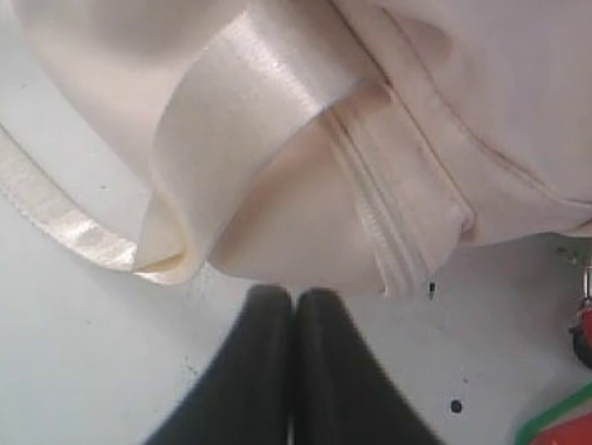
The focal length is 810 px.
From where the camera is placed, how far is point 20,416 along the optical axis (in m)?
0.32

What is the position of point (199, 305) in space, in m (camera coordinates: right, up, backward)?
(-0.038, -0.032, -0.323)

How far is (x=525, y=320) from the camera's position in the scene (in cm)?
31.6

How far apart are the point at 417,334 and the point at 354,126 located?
0.13 metres

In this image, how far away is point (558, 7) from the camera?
0.638 ft

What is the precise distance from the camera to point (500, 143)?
0.656ft

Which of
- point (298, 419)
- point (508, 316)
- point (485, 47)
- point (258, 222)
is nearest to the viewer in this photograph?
point (298, 419)

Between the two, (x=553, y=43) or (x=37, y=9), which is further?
(x=37, y=9)

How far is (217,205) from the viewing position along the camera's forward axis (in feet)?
0.79

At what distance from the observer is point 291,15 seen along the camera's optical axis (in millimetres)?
217

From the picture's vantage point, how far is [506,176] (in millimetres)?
204

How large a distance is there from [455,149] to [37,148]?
204mm

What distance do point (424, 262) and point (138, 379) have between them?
14.4 cm

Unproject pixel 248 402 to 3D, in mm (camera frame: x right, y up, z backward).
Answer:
(-5, -18, -87)

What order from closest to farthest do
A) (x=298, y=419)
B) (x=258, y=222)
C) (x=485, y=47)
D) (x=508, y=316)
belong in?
(x=298, y=419)
(x=485, y=47)
(x=258, y=222)
(x=508, y=316)

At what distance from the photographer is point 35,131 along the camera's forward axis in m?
0.35

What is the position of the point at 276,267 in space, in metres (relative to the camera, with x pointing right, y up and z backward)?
(-0.006, -0.013, -0.250)

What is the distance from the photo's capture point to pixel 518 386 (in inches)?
12.23

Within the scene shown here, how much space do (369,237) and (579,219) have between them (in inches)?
2.13

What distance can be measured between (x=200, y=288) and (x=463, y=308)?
0.10 metres

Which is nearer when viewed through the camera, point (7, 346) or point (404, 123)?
point (404, 123)

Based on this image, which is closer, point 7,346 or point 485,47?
point 485,47
